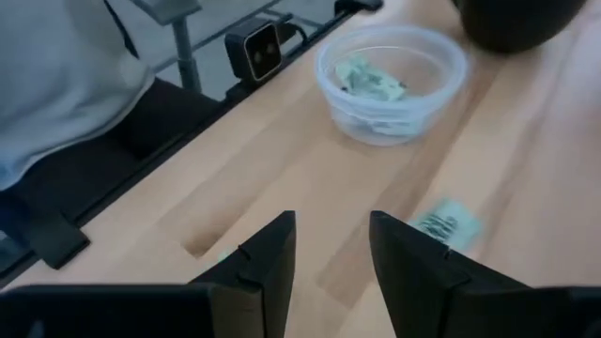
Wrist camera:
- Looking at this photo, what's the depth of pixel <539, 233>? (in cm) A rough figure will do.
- 18 centimeters
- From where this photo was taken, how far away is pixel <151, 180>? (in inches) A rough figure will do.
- 10 inches
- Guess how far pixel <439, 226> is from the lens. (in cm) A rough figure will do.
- 19 centimeters
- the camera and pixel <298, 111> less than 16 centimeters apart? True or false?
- false
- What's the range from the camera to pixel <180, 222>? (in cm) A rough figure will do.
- 22 centimeters
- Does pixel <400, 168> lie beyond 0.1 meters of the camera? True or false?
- true
